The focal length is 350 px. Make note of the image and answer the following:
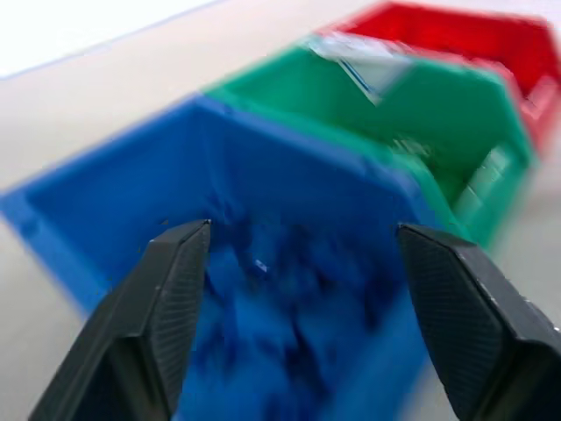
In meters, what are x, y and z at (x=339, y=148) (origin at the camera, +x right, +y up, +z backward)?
(0.027, 0.029, -0.160)

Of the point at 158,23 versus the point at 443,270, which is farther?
the point at 158,23

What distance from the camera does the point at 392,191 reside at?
146mm

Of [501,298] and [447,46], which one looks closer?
[501,298]

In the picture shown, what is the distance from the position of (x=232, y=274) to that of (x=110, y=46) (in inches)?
20.34

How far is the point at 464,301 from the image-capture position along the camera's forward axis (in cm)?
6.7

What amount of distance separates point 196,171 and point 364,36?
9.19 inches

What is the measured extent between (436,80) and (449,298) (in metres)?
0.199

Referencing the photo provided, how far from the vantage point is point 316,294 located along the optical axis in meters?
0.181

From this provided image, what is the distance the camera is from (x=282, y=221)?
0.699ft

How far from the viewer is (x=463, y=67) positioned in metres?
0.218

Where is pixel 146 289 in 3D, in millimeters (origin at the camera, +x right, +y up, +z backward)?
(-25, -15, -64)

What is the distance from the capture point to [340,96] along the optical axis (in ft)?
0.902

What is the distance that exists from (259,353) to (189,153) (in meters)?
0.117

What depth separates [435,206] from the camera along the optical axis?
0.146 meters

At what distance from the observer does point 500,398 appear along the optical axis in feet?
0.203

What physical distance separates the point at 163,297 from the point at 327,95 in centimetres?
24.6

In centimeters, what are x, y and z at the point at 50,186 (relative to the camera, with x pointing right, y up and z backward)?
(-10.3, 1.1, -15.4)

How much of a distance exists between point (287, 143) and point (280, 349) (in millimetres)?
100

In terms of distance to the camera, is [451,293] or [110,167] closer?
[451,293]

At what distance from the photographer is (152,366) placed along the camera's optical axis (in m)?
0.060

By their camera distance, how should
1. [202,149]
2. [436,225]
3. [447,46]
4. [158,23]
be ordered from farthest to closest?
1. [158,23]
2. [447,46]
3. [202,149]
4. [436,225]

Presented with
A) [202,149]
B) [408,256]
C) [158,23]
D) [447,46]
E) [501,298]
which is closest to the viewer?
[501,298]
